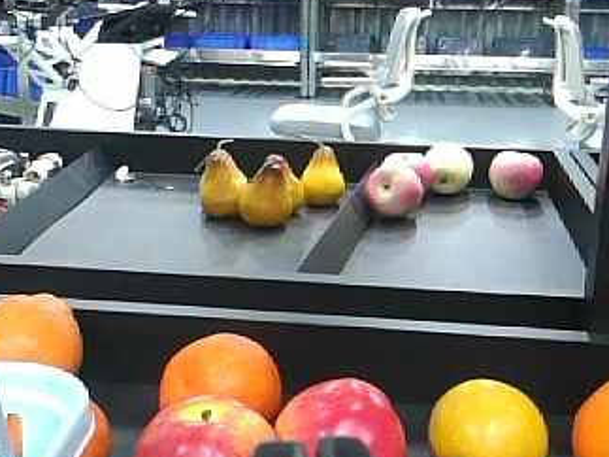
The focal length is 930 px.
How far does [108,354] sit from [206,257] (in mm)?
360

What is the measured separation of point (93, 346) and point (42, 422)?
1.166 ft

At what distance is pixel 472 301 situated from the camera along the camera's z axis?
34.90 inches

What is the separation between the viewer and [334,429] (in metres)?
0.59

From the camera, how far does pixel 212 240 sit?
1.25m

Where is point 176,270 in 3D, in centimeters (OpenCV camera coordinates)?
(-12.6, 4.2, 91.4)

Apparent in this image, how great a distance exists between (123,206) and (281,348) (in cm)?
67.4

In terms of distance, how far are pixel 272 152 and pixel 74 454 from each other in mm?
1156

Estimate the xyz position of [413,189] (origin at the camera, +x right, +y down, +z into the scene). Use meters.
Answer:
(0.157, -0.055, 1.339)

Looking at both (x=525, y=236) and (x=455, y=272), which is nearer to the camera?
(x=455, y=272)

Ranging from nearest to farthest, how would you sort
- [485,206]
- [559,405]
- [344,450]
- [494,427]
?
[344,450]
[494,427]
[559,405]
[485,206]

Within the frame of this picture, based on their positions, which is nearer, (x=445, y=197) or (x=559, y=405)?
(x=559, y=405)

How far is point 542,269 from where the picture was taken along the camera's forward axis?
3.808ft

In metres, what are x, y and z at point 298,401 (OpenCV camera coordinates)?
(-0.004, 0.116, 0.621)

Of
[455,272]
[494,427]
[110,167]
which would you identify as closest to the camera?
[494,427]

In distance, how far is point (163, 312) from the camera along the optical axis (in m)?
0.81

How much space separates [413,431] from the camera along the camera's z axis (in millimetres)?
755

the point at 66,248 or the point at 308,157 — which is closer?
the point at 66,248

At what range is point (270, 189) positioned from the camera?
4.239 feet

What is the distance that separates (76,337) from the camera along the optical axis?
30.35 inches

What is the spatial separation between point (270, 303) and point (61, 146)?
834 millimetres

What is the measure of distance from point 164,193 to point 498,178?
53.0cm

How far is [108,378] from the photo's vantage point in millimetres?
835
